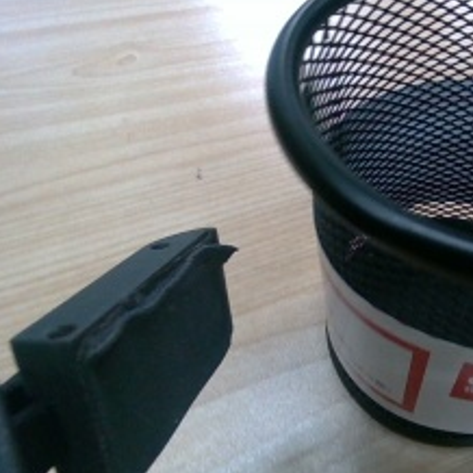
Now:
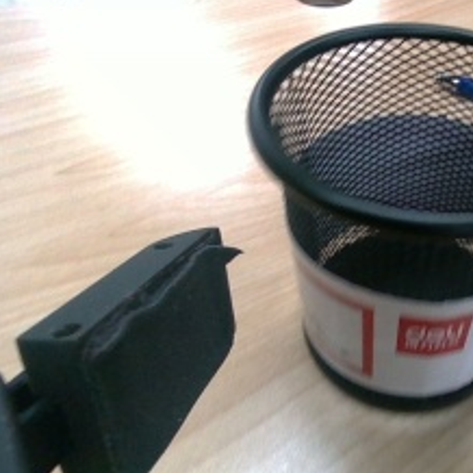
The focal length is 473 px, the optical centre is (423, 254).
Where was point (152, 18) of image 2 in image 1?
out of view
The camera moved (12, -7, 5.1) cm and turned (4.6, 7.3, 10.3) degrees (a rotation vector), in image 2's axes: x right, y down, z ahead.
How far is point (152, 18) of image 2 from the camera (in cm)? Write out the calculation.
Match in image 1: out of view, so can't triangulate
Depth by eye ~ 34.2 cm
